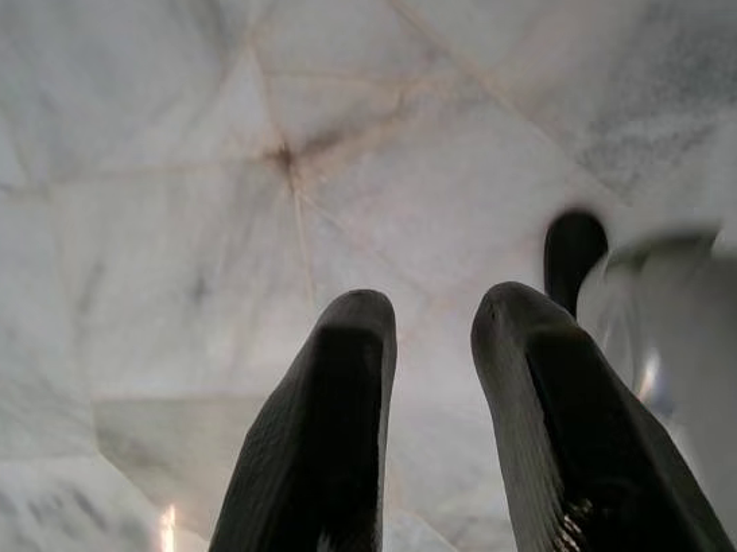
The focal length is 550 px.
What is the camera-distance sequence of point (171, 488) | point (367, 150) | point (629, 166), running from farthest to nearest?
point (171, 488), point (367, 150), point (629, 166)

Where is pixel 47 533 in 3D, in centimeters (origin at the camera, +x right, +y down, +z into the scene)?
(-52.2, 42.1, 92.1)

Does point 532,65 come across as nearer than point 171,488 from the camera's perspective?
Yes

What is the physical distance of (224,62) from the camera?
69.0cm

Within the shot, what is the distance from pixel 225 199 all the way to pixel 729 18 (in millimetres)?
613

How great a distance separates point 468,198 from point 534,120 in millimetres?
115

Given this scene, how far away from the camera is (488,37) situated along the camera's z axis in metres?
0.606

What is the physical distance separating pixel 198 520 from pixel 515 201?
25.87 inches

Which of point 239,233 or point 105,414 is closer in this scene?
point 239,233

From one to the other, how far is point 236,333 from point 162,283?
12.8 cm

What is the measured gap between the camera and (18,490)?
3.020 feet

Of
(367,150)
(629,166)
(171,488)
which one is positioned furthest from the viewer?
(171,488)

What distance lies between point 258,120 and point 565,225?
1.298ft

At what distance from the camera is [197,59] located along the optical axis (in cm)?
70.0

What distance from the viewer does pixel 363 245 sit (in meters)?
0.686

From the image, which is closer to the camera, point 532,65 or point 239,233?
point 532,65

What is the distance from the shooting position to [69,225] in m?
0.817

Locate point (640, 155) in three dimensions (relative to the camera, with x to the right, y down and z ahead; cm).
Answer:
(30.1, -13.3, 58.7)

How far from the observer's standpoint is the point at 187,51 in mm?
702

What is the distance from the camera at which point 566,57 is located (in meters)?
0.589

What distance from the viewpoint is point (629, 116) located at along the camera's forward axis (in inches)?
22.98

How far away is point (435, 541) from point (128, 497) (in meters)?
0.481

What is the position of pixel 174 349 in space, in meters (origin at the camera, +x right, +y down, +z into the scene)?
(-0.274, 0.104, 0.791)
